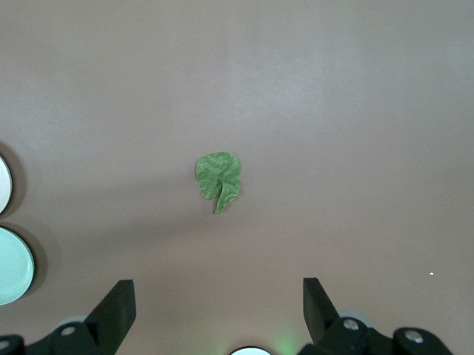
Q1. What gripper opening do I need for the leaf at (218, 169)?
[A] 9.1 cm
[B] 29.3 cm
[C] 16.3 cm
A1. A

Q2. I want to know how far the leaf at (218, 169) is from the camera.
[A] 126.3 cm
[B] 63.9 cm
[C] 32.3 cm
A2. B

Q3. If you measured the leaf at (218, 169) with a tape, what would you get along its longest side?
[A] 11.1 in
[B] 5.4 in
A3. B

